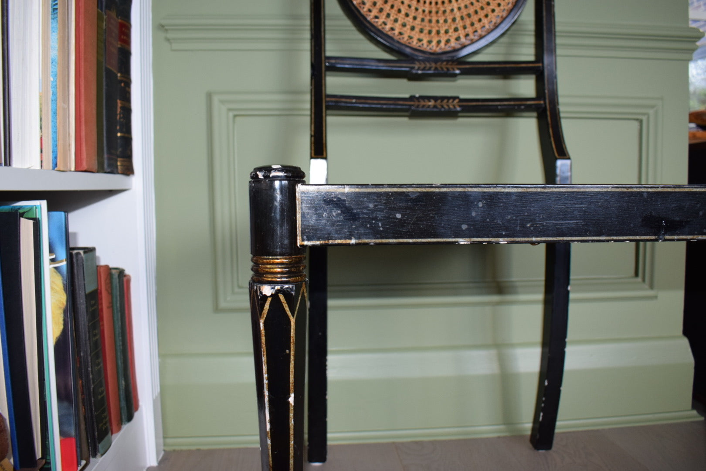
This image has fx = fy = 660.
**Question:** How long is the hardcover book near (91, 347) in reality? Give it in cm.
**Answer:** Approx. 24.0 centimetres.

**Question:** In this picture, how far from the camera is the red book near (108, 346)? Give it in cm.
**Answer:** Approx. 82.7 centimetres.

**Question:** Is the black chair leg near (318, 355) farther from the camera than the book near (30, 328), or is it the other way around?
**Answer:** The black chair leg.

